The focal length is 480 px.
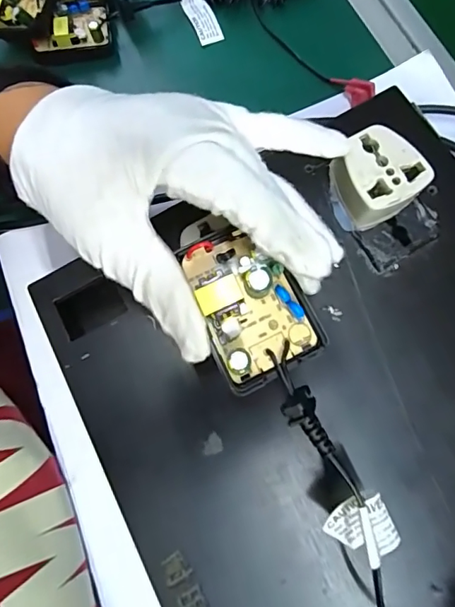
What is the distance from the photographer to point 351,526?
0.702 ft

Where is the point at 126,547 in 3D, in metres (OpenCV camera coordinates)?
(-0.058, 0.129, 0.318)

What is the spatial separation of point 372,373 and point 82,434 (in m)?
0.175

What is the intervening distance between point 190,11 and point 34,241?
0.199 metres

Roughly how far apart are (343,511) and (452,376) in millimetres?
81

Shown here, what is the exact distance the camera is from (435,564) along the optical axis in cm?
23.2

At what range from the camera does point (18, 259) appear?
0.309 m

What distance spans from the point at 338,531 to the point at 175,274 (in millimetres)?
117

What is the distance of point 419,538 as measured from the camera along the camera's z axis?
23.1 centimetres

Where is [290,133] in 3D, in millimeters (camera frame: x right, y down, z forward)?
(29, -80, 210)

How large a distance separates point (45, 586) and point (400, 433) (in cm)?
17.2

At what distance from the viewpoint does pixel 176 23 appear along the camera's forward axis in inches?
12.97

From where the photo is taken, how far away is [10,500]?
25.5cm

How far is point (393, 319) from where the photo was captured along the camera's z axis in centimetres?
24.4

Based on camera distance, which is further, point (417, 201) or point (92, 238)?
point (417, 201)

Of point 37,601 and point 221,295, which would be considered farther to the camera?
point 37,601

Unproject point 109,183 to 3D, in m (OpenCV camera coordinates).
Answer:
(-0.043, -0.046, 0.171)

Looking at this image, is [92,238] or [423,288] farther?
[423,288]

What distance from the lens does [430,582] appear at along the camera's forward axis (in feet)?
0.758

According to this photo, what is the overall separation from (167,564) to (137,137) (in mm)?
178

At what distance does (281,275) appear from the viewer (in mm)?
187
